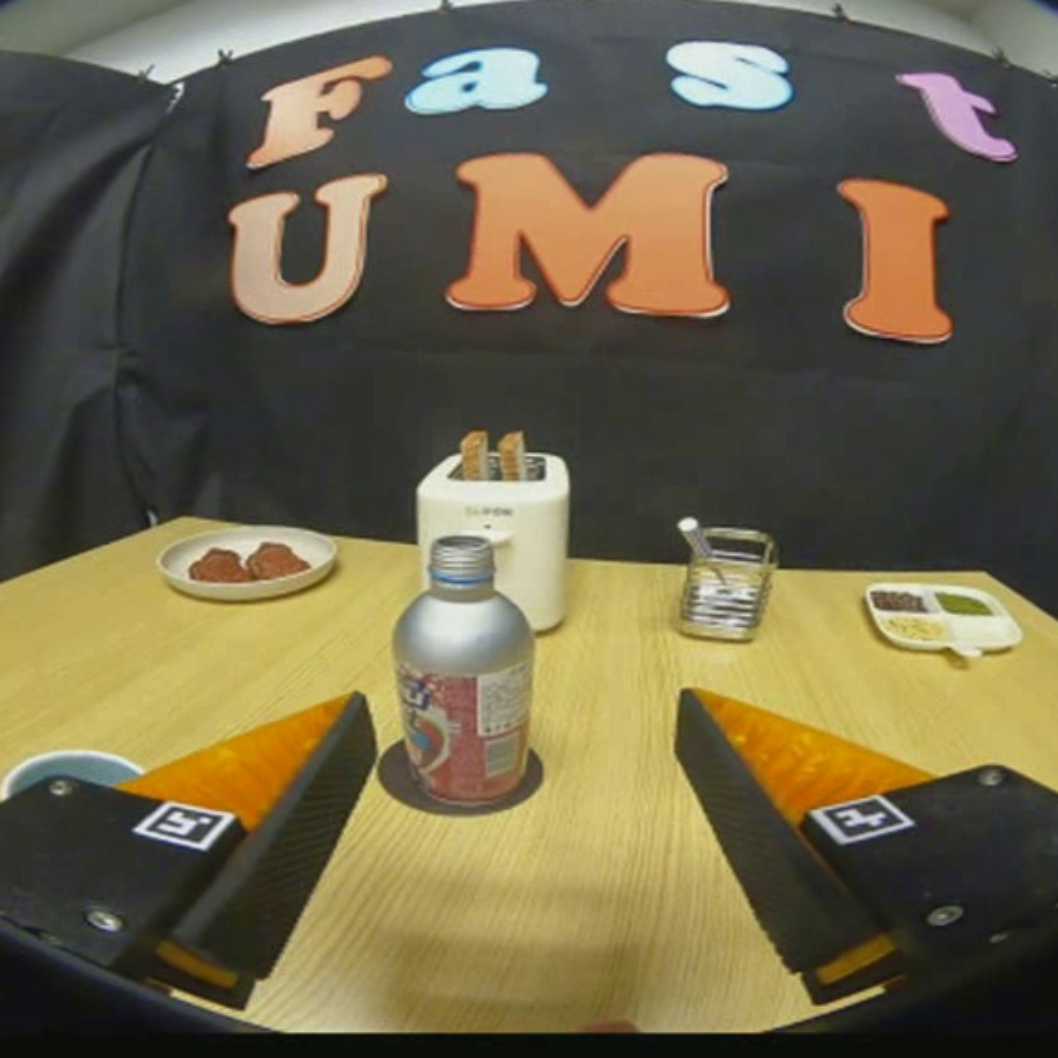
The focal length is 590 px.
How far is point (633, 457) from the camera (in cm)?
77.7
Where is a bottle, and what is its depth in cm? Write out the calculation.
Location: (462, 633)
Opposite edges: (396, 670), (532, 670)
Apparent span = 532 - 396 = 136 px
Actual span ≈ 6.6 cm
Distance from the camera = focal length × actual span / apparent span = 590 × 6.6 / 136 = 28.6 cm
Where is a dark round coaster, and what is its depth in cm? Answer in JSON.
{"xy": [396, 777], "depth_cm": 31.5}
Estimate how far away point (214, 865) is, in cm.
6.0
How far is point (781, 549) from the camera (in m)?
0.75
